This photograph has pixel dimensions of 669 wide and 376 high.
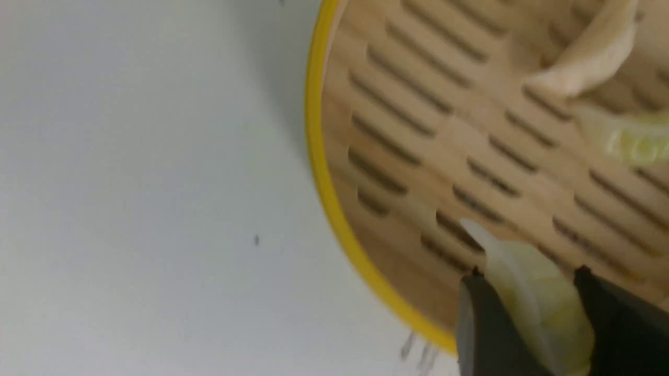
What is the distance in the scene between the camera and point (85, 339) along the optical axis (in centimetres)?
27.1

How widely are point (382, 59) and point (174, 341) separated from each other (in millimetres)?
193

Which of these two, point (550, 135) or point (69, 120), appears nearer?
point (550, 135)

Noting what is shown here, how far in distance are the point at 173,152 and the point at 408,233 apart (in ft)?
0.47

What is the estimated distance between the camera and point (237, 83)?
0.27 metres

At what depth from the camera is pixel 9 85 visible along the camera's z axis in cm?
27.7

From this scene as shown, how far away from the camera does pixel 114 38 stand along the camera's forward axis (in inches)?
10.83

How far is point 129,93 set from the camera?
274 mm

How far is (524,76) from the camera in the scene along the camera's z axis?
238mm

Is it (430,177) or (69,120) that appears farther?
(69,120)

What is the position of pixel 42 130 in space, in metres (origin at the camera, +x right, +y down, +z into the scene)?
(-0.175, -0.039, 0.275)

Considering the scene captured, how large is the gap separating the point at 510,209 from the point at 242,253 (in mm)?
147

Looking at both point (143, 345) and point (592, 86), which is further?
point (143, 345)

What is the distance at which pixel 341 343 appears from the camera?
0.879 feet

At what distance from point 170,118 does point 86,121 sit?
0.05 metres

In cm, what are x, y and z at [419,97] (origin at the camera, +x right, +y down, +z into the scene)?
(3.8, -5.0, 24.0)

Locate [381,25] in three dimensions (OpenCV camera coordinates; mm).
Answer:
(19, -86, 239)

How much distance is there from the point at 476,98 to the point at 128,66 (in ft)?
0.64

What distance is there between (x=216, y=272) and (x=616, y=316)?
22.0 cm

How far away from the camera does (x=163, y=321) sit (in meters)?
0.27

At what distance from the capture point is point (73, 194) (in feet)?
0.90
